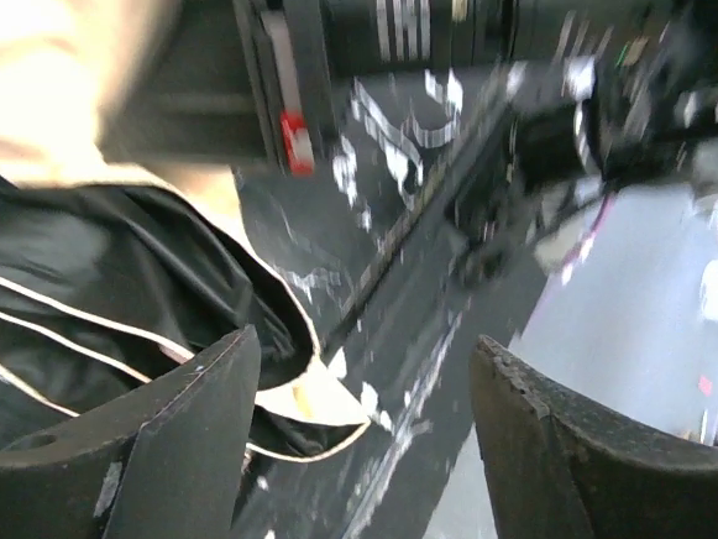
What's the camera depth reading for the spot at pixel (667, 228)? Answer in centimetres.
About 57.7 cm.
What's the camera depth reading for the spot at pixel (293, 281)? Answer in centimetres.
About 28.2 cm.
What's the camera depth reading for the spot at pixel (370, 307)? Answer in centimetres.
About 31.4 cm.
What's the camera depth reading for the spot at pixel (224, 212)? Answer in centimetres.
About 24.1 cm.
